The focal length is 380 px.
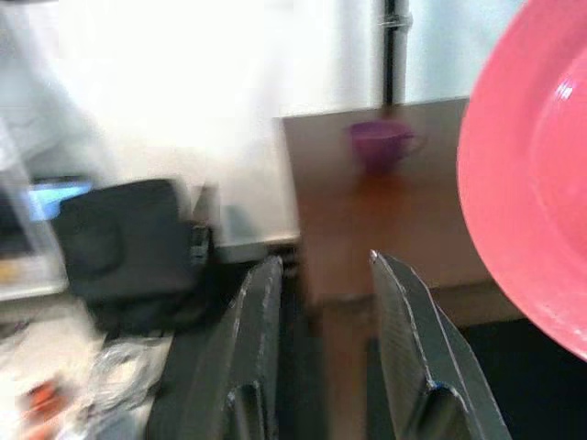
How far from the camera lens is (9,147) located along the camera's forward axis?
0.918 meters

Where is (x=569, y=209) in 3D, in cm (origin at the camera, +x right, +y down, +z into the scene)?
(14.3, -0.5, 19.3)

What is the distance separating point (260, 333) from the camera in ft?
0.247

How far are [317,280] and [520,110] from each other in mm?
194

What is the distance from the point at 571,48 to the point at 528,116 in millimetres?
37

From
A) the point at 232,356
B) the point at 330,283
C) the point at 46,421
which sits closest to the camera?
the point at 232,356

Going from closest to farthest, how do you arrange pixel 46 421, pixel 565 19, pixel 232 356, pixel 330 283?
pixel 232 356, pixel 565 19, pixel 330 283, pixel 46 421

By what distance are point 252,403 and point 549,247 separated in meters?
0.192

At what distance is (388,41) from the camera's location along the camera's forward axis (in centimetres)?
88.9

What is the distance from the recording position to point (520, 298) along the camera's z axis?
0.194 meters

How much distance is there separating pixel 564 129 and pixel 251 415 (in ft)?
0.691

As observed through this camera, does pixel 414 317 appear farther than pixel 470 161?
No

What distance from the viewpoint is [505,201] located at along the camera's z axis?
0.663ft

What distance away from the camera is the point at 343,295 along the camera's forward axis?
0.302 m

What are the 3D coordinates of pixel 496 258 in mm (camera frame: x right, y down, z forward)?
(108, 21, 200)

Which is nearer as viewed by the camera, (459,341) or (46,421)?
(459,341)

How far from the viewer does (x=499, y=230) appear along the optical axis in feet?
0.660

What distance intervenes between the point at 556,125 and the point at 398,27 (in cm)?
80.9

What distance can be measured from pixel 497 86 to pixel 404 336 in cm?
17.4

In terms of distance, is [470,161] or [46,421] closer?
[470,161]

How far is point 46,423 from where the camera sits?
86.9 centimetres

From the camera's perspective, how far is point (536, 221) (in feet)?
0.649

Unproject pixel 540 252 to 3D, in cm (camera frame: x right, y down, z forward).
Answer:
(12.9, 1.8, 19.5)
